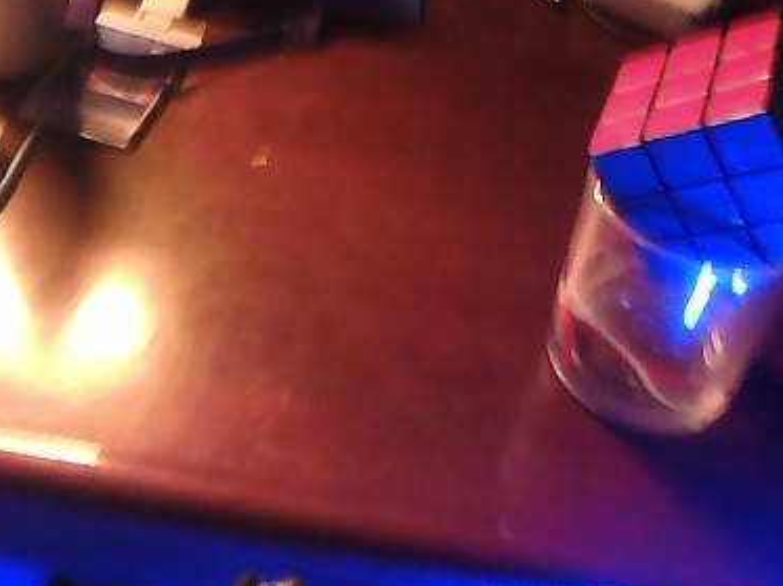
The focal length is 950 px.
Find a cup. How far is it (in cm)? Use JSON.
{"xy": [655, 326], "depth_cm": 33.3}
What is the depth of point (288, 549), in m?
0.325
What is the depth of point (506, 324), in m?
0.400
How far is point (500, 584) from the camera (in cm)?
31.8
